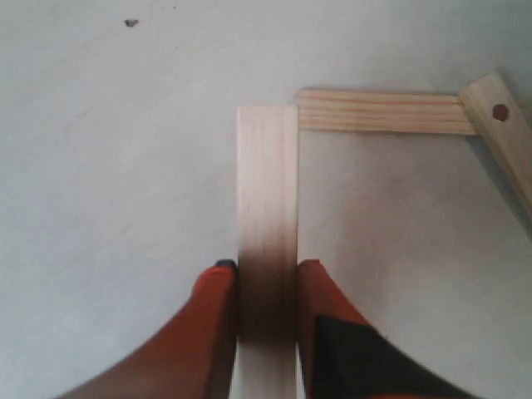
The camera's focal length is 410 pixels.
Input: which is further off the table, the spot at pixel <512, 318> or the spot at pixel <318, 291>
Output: The spot at pixel <318, 291>
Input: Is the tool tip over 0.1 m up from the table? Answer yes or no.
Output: No
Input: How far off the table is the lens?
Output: 0.184 m
